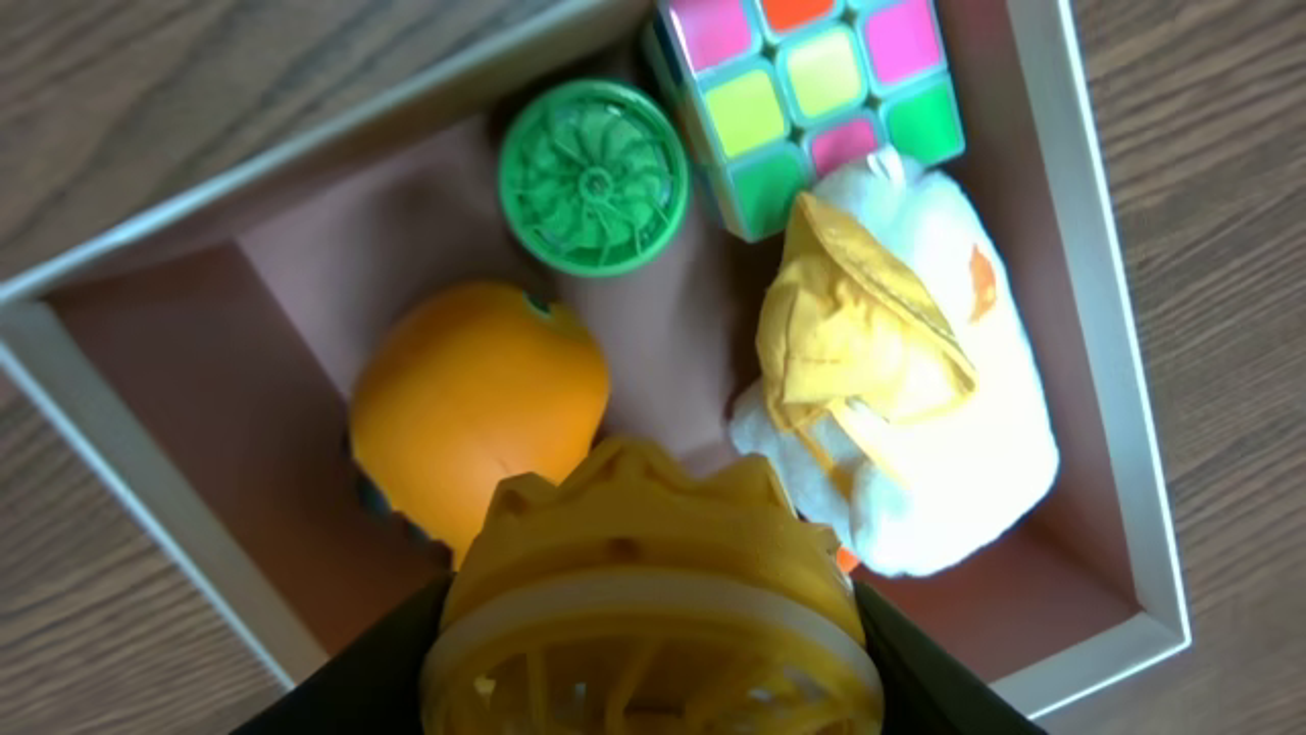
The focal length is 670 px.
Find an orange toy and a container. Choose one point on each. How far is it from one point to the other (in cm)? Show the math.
Orange toy: at (482, 384), depth ≈ 15.8 cm
Container: at (192, 329), depth ≈ 15.6 cm
Offset in the image plane ≈ 7.0 cm
Depth offset = 15.8 - 15.6 = 0.2 cm
Total distance = √(offset in the image plane² + depth offset²) = √(7.0² + 0.2²) = 7.0 cm
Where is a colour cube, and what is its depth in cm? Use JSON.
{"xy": [800, 80], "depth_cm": 14.2}
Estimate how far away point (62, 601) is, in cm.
22.5
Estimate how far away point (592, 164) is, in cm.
17.0
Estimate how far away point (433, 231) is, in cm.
19.9
